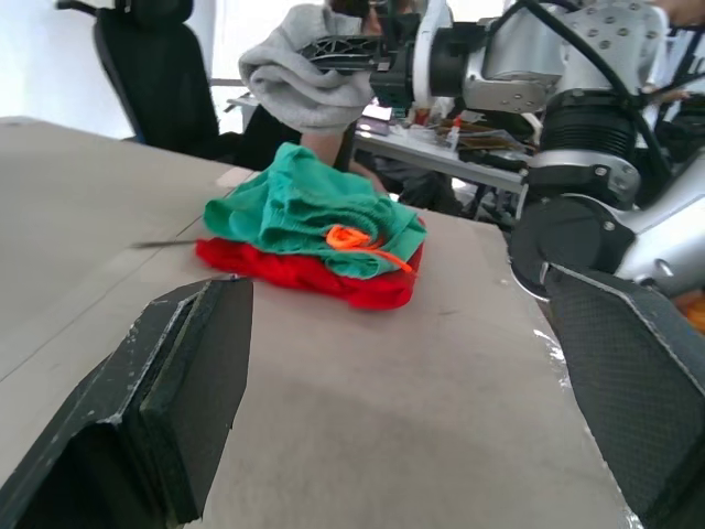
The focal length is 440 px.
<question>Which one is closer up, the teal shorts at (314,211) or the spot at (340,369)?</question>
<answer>The spot at (340,369)</answer>
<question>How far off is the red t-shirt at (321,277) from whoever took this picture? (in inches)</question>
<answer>14.4 inches</answer>
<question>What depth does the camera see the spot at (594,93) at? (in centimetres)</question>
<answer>24.5 centimetres</answer>
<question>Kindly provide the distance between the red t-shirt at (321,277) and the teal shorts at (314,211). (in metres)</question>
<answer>0.055 metres</answer>
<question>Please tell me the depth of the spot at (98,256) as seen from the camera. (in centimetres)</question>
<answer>35.8 centimetres</answer>
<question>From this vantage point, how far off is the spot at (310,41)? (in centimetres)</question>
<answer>31.9 centimetres</answer>
